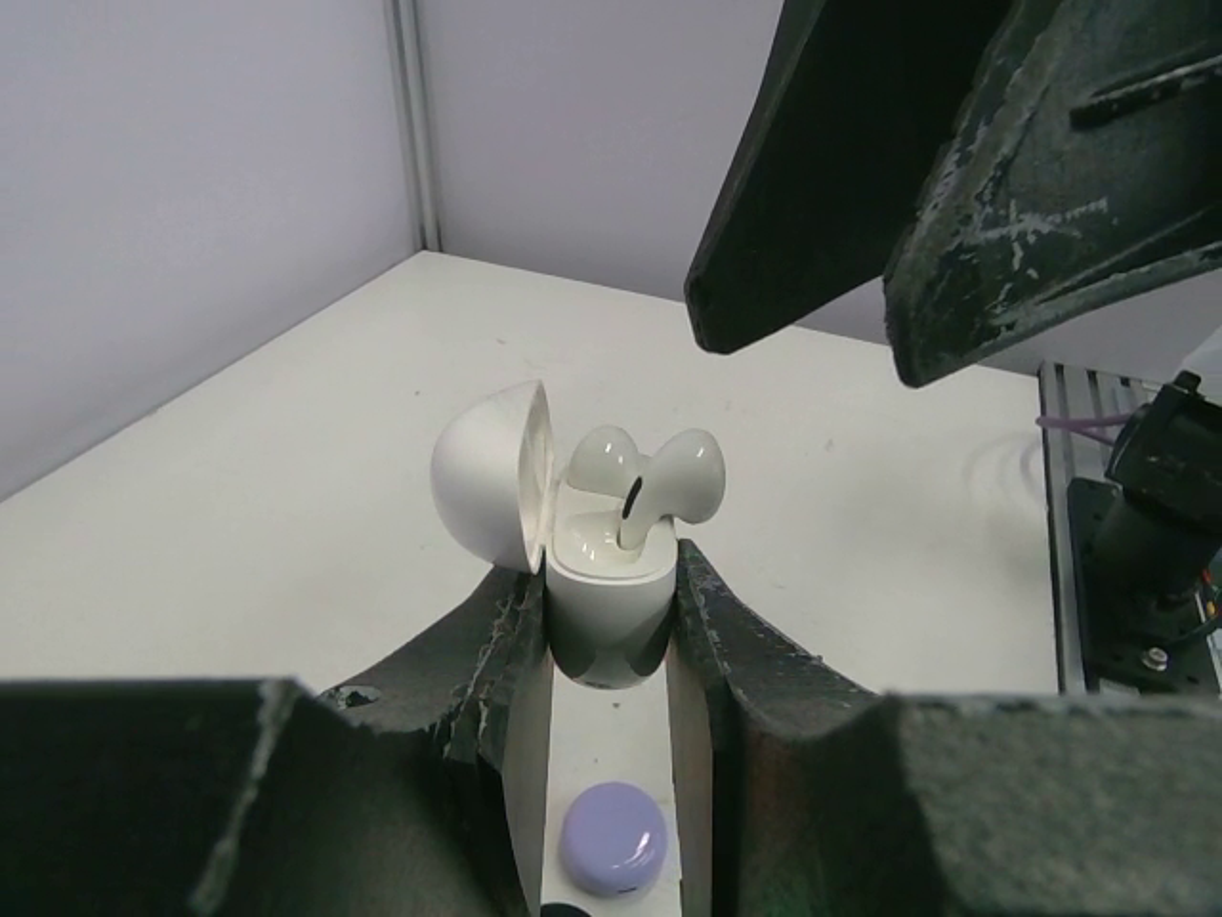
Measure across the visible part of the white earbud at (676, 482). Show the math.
Actual size: about 1.9 cm
Edges: (625, 503), (723, 464)
Apparent size = sqrt((723 - 625)^2 + (503 - 464)^2) = 105 px
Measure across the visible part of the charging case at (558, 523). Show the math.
Actual size: about 5.0 cm
Edges: (467, 411), (663, 653)
Apparent size = sqrt((663 - 467)^2 + (653 - 411)^2) = 311 px
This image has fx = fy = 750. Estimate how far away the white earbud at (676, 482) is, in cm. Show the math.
Depth = focal length * actual size / apparent size = 750 * 1.9 / 105 = 13.6 cm
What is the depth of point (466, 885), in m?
0.072
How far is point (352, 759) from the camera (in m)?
0.045
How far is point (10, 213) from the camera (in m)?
0.510
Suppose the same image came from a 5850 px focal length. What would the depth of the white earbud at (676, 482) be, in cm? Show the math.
Depth = focal length * actual size / apparent size = 5850 * 1.9 / 105 = 105.9 cm
